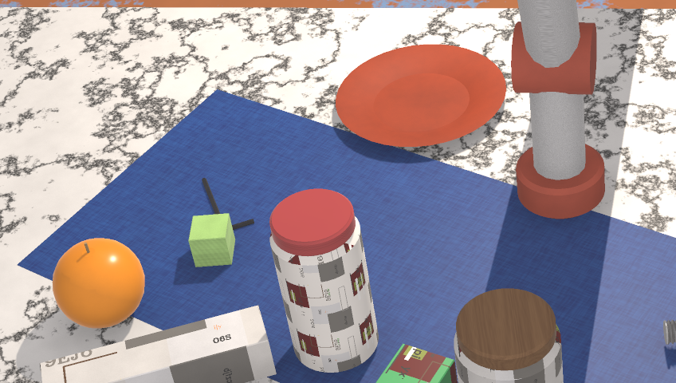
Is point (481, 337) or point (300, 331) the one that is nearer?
point (481, 337)

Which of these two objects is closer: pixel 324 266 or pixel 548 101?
pixel 324 266

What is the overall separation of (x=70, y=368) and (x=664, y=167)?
56.1 centimetres

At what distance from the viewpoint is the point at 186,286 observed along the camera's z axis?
1.271m

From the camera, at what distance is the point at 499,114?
1.400 metres

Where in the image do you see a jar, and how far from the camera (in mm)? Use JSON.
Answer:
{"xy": [508, 339], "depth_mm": 1008}

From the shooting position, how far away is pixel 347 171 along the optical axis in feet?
4.474

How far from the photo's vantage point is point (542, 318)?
3.341 feet

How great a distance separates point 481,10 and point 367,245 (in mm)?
381

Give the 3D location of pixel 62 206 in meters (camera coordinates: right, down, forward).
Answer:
(-0.267, 0.014, 1.384)

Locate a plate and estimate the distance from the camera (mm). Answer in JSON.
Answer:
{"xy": [420, 95], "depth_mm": 1435}

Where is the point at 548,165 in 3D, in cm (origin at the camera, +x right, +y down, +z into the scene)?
(18.5, -2.3, 125.2)

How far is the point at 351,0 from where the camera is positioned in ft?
9.617

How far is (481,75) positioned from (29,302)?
49.7 cm

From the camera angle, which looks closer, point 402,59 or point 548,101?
point 548,101

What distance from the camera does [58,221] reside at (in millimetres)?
1367

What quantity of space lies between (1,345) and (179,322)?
0.520 ft

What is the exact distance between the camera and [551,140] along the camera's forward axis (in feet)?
4.044

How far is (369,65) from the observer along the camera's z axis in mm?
1470
